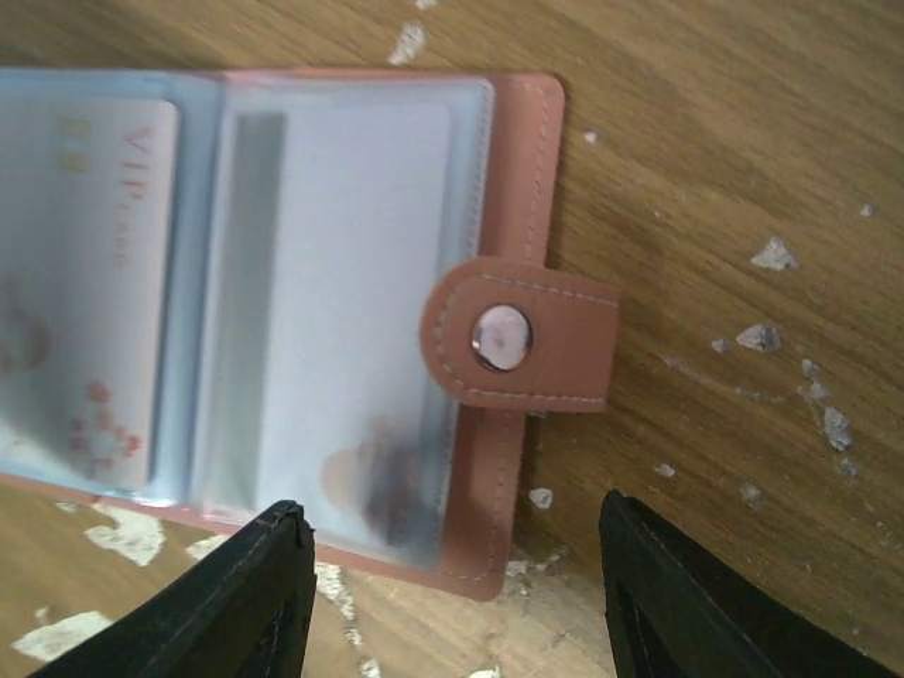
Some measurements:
The lateral shift required before the jaws line up with the pale whitish-pink VIP card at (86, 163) is 3.2 inches to the left.
Right now, the salmon-pink card holder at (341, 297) is 2.0 inches from the gripper tips.
Along the tool axis, the pale whitish-pink VIP card sits beyond the tool tip by 2.2 inches.
